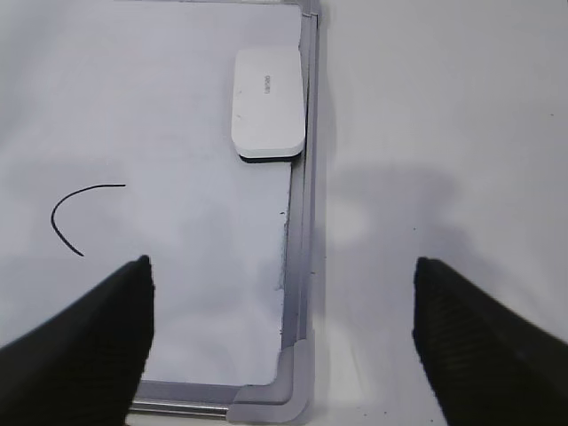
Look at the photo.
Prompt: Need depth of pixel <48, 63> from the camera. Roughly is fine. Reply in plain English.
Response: From the look of it, pixel <48, 63> is 454 mm from the camera.

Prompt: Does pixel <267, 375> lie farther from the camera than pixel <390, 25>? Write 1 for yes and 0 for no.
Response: 0

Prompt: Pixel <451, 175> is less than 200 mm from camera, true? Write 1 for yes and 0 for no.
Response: 0

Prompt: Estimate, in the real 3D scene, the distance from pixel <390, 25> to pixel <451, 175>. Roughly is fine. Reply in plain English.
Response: distance from pixel <390, 25> to pixel <451, 175> is roughly 210 mm

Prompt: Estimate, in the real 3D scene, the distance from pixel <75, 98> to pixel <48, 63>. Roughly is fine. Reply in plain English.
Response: As the crow flies, pixel <75, 98> to pixel <48, 63> is 68 mm.

